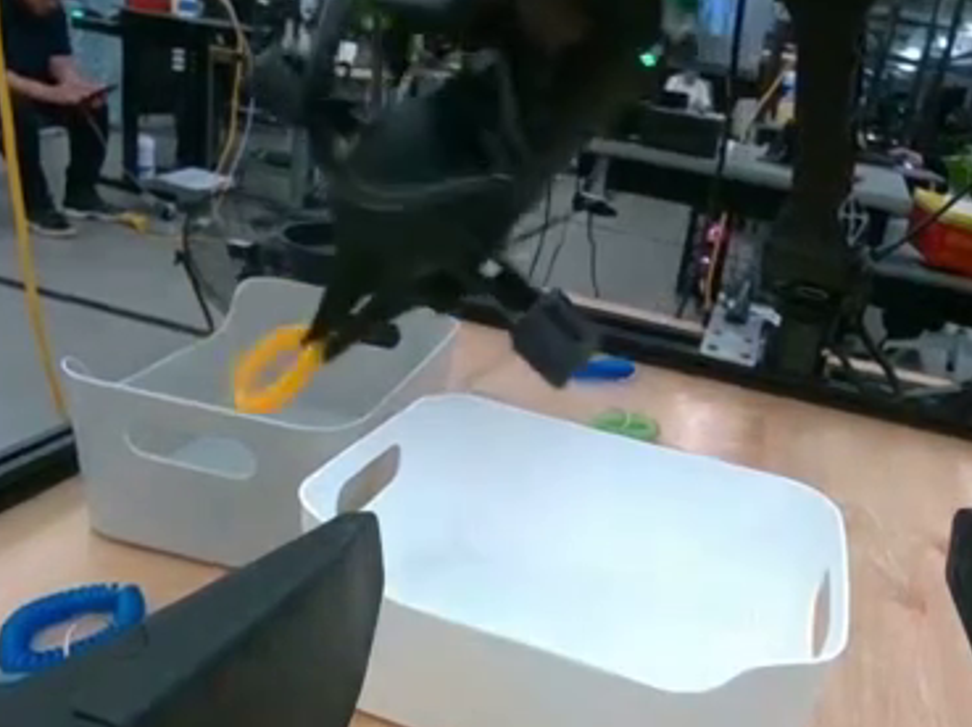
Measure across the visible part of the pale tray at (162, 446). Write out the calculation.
Real size ≈ 20.7 cm
Edges: (85, 489), (453, 332)
Size in pixels = √((453 - 85)² + (489 - 332)²) = 400 px
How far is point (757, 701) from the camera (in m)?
0.253
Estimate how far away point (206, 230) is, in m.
2.794
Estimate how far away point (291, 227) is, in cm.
58.0
